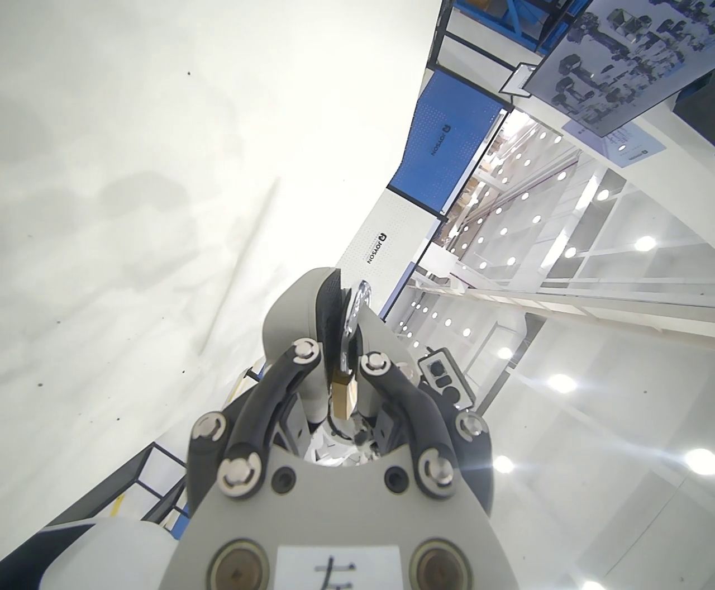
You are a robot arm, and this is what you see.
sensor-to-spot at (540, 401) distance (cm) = 461
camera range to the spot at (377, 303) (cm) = 327
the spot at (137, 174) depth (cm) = 10
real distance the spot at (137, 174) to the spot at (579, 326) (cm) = 589
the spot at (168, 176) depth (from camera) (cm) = 12
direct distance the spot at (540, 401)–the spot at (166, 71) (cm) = 605
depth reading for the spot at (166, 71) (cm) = 9
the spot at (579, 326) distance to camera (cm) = 437
